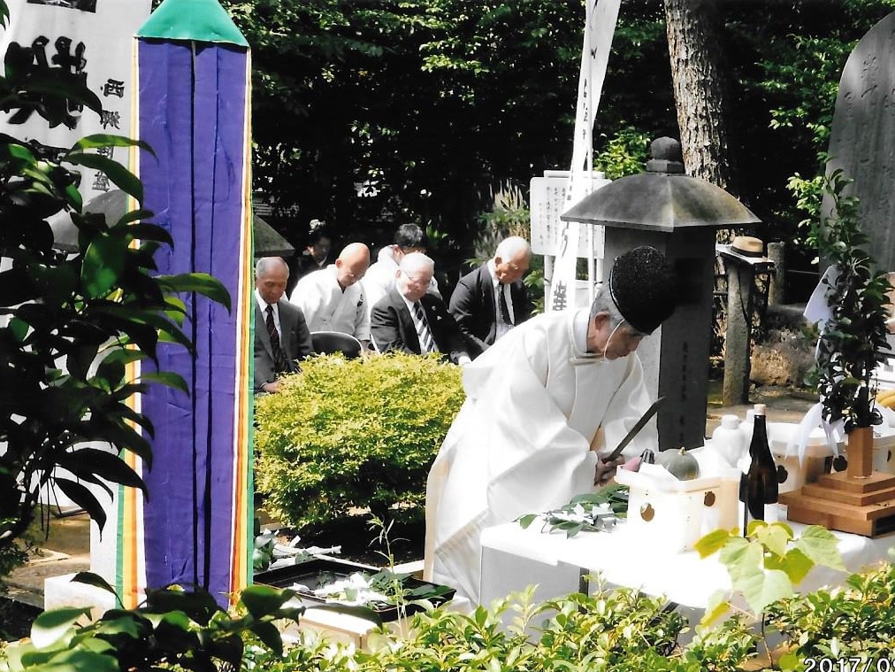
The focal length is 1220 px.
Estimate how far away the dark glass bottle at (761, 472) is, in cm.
391.6
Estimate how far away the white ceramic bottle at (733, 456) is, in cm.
397.9
